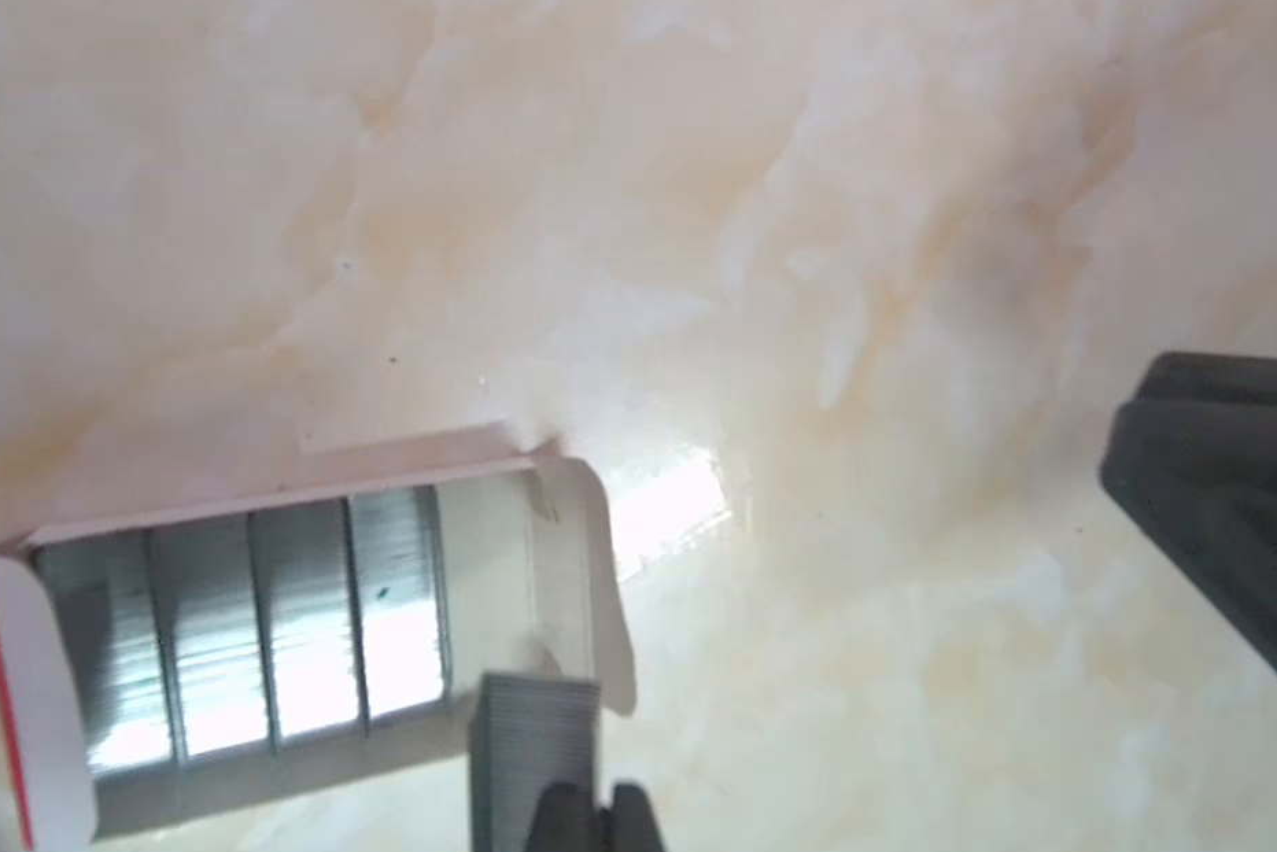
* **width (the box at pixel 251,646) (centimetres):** 4.5
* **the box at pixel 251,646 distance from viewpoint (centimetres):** 13.4
